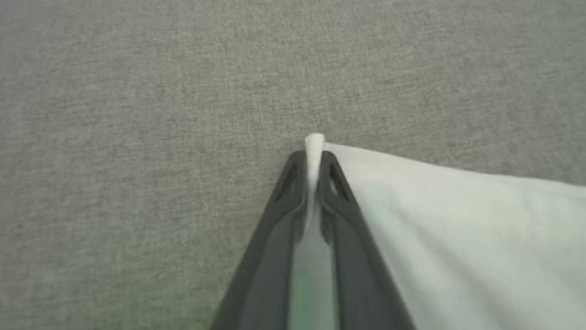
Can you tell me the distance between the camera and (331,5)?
0.114m

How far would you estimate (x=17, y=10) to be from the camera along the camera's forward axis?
0.125 meters

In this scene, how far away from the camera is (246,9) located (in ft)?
0.378

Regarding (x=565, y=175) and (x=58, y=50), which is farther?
(x=58, y=50)

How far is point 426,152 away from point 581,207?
0.054 metres

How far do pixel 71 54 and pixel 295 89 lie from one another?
0.094m

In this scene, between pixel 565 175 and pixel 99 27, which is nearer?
pixel 565 175

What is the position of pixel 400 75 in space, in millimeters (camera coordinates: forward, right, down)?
(101, 41, -34)

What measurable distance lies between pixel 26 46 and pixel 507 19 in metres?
0.206

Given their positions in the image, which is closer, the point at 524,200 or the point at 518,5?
the point at 524,200

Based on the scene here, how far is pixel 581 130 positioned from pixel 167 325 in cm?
15.2

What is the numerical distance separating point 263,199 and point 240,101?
1.46 inches

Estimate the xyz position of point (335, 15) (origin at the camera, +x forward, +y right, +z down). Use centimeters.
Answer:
(11.2, 1.8, -6.3)

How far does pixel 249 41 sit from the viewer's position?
0.109m

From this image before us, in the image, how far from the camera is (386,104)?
9.8 centimetres

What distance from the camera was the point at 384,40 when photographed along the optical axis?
0.350 feet

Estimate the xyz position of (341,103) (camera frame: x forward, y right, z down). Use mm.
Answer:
(99, 18, -22)

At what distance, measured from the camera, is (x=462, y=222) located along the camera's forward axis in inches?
3.46

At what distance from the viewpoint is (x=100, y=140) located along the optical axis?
0.322 ft

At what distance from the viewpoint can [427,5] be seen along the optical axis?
0.112 meters
